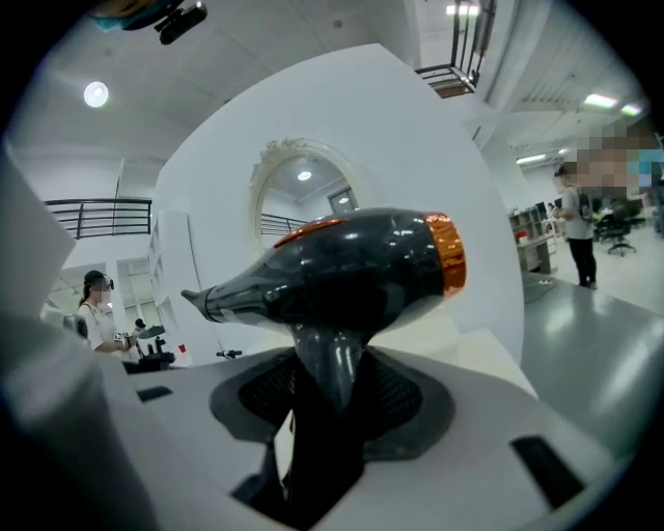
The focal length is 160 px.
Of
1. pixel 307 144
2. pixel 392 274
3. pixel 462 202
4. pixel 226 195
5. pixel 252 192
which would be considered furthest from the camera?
pixel 226 195

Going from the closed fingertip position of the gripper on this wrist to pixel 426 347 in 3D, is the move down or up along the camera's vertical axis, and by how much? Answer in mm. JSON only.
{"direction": "down", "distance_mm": 115}

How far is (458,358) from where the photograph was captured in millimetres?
252

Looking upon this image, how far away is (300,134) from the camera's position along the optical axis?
471 millimetres

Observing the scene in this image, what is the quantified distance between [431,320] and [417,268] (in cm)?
39.4

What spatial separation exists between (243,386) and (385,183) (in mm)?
483

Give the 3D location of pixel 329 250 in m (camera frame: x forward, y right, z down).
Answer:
(0.088, -0.002, -0.010)

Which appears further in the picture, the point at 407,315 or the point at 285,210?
the point at 285,210

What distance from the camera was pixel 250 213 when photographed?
0.599 m

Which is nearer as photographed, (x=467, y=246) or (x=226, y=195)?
(x=467, y=246)

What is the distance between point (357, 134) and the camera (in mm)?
401

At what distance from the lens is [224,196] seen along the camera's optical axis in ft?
2.392

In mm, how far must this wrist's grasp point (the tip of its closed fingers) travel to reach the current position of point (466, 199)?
499

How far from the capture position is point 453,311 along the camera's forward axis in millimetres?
357

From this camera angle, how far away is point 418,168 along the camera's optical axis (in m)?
0.362

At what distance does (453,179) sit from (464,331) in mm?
425

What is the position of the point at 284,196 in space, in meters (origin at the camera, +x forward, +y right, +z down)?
(0.573, -0.190, -0.282)

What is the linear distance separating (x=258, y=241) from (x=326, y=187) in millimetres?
363

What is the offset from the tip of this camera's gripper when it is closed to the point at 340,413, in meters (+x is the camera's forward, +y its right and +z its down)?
(-0.032, 0.012, 0.035)

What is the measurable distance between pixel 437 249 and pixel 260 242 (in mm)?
678

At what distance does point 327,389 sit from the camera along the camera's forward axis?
3.15 inches

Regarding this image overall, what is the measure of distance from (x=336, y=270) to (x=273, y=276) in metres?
0.042

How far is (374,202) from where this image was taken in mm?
403

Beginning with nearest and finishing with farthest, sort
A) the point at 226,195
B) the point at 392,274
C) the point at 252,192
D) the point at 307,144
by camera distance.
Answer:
1. the point at 392,274
2. the point at 307,144
3. the point at 252,192
4. the point at 226,195

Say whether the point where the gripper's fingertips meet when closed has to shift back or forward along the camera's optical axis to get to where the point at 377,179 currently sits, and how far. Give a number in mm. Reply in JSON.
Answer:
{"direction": "forward", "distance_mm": 294}

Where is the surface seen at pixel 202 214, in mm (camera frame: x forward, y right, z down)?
(868, -899, -371)
